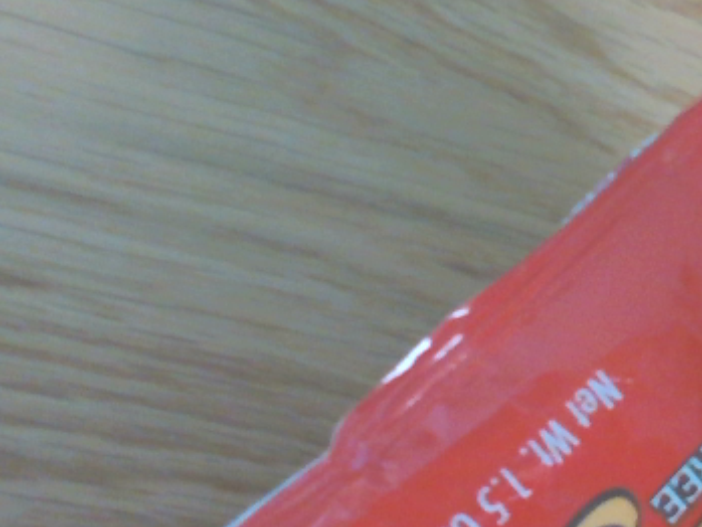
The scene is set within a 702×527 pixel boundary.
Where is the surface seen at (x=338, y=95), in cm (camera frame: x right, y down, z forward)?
(-0.2, -2.8, 20.3)

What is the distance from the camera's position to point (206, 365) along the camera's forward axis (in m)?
0.199

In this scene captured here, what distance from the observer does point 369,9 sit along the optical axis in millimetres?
204

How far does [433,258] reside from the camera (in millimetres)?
208

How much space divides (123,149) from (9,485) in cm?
5.4

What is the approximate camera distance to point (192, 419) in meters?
0.198

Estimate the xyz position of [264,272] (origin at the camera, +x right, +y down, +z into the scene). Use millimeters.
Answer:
(-14, 1, 201)

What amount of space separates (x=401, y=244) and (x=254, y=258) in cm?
2.5

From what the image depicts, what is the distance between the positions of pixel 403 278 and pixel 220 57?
0.048 meters

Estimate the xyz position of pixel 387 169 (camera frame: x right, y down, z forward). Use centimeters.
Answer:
(0.6, -1.6, 20.6)

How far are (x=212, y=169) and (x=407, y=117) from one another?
0.113ft

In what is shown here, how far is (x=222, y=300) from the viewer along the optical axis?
199 millimetres

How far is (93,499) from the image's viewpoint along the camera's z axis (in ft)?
0.640

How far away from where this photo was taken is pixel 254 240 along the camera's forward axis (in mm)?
200

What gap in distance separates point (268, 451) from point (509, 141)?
0.218 ft

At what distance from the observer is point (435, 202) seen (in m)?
0.208

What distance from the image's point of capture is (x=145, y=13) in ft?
0.640

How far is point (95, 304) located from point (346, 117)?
0.165 feet
